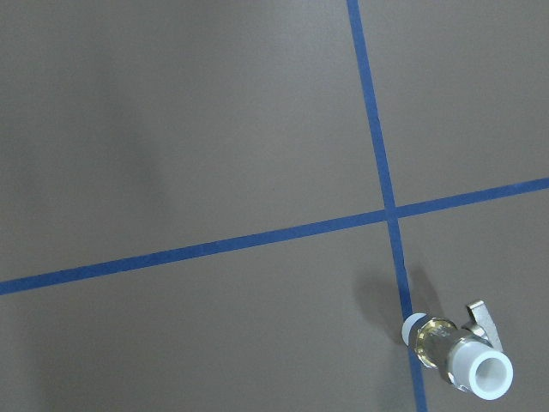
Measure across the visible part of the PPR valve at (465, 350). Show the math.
Actual size ≈ 5.9 cm
Edge pixels: (428, 367), (498, 337)
Apparent size = sqrt((498 - 428)^2 + (367 - 337)^2) = 76 px
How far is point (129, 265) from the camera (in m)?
0.322
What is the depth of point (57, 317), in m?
0.316
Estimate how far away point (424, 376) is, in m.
0.360
